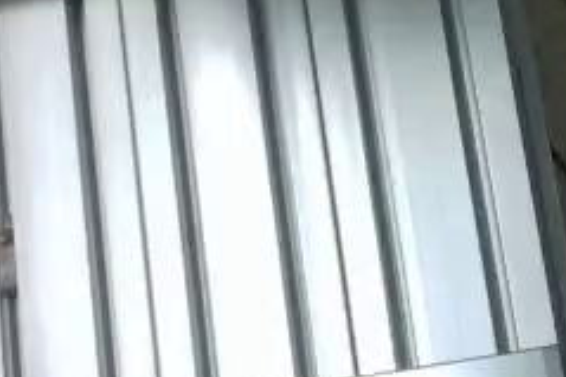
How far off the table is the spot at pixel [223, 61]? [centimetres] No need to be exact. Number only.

0

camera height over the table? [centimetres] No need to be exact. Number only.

42

